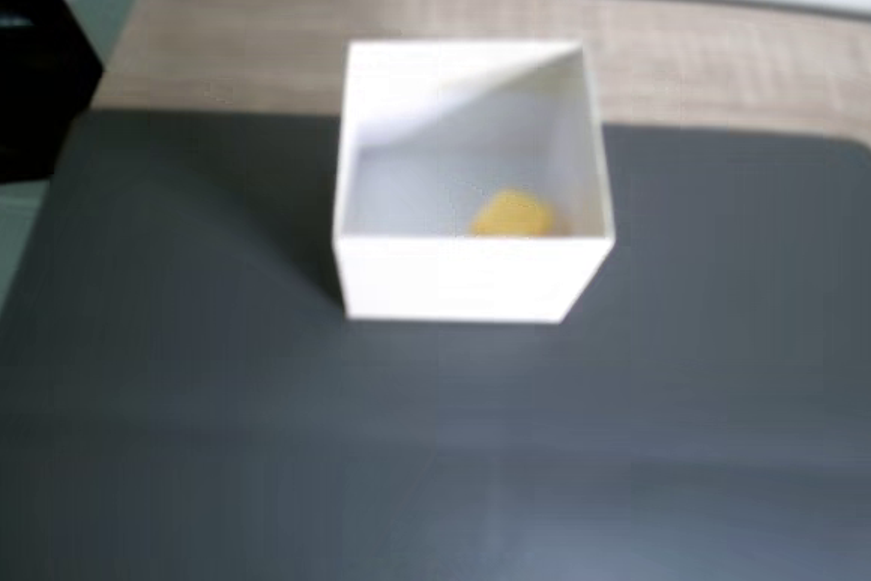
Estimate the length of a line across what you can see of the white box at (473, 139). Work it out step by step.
Real span ~ 19.3 cm
Edge pixels: (473, 41), (473, 320)
Span in pixels = 320 - 41 = 279 px
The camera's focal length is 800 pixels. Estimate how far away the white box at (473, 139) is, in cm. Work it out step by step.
Depth = focal length * real span / span in pixels = 800 * 19.3 / 279 = 55.3 cm
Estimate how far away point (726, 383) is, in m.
0.570
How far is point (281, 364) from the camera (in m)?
0.558
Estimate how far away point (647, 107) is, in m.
0.704
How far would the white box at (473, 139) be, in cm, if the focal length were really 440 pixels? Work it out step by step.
Depth = focal length * real span / span in pixels = 440 * 19.3 / 279 = 30.4 cm
